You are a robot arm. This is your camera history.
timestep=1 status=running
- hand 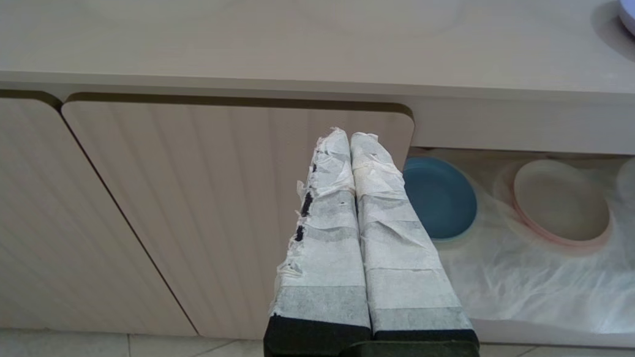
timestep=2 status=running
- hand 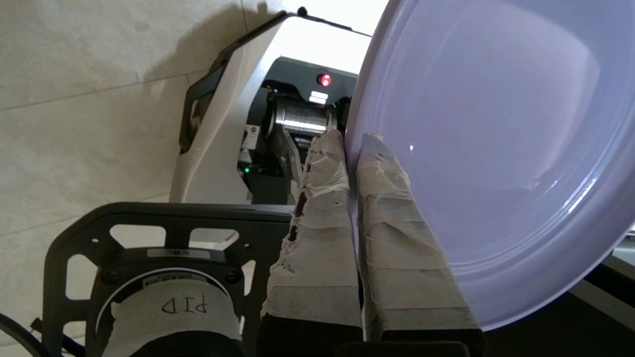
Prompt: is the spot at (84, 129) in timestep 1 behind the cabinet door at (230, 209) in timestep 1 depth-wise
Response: No

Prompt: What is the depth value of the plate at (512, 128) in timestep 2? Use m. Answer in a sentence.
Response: It's 0.187 m away.

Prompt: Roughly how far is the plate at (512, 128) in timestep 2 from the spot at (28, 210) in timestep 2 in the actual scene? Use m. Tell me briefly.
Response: Approximately 1.255 m.

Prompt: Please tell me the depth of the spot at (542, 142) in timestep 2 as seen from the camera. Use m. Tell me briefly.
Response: Looks like 0.195 m.

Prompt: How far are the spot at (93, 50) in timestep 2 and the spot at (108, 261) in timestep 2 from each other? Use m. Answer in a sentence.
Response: That's roughly 0.896 m.

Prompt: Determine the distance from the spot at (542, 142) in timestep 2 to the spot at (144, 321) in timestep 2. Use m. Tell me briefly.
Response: 0.225 m or so.

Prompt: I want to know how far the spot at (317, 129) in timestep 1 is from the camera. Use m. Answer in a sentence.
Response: That's 0.463 m.

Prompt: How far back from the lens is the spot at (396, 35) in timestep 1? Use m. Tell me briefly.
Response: 0.472 m, roughly.

